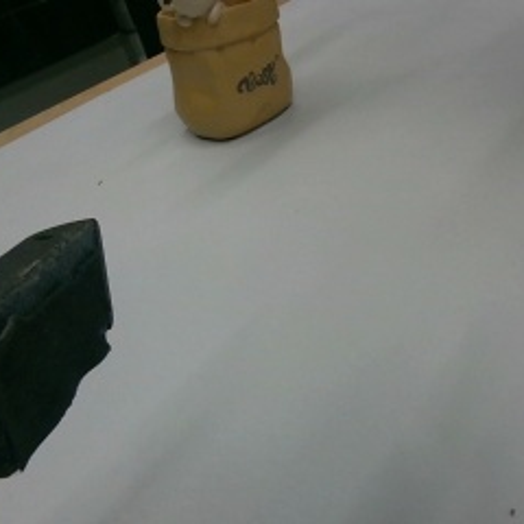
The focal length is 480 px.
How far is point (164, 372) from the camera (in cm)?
18.4
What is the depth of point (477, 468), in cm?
13.8
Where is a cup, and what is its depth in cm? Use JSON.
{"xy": [230, 70], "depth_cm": 29.4}
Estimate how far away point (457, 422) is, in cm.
14.9
